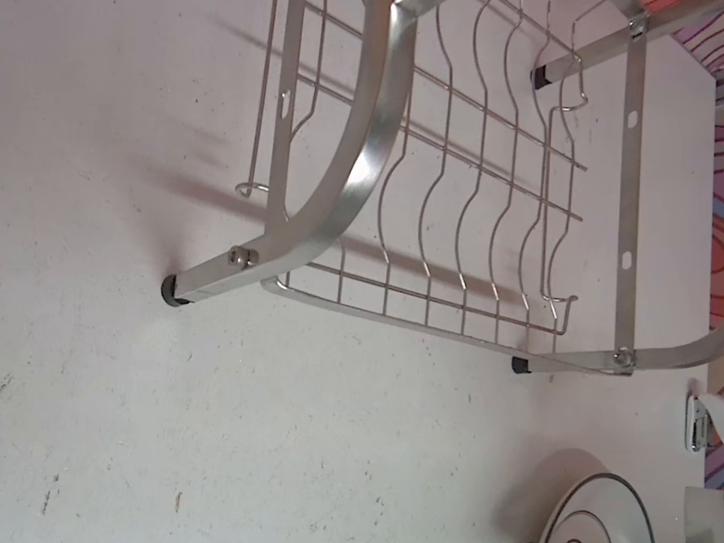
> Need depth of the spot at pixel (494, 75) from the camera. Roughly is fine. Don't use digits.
fifty centimetres
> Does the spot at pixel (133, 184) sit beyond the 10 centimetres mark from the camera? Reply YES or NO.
YES
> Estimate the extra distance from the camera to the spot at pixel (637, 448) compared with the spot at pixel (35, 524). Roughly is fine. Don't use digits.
forty centimetres
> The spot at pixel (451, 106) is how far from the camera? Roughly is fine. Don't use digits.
forty-five centimetres
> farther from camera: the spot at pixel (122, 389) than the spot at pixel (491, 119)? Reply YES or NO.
NO
